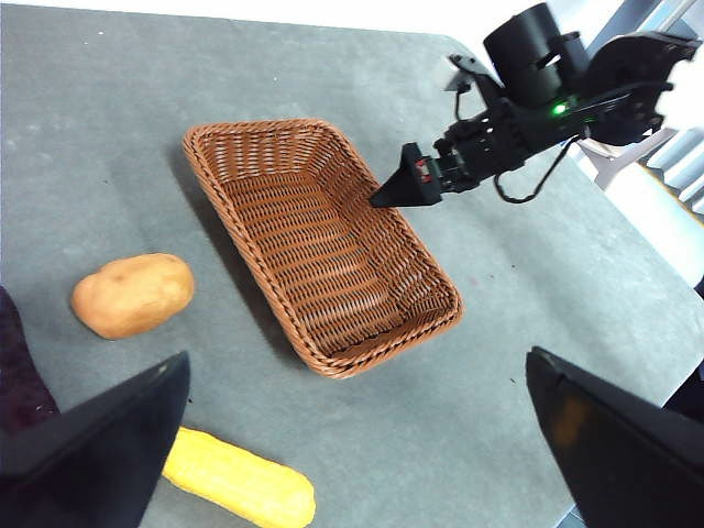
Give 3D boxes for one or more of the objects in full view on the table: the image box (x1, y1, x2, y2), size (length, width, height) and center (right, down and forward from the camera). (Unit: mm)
- brown wicker basket: [184, 119, 462, 378], [295, 192, 66], [-38, -22, 524] mm

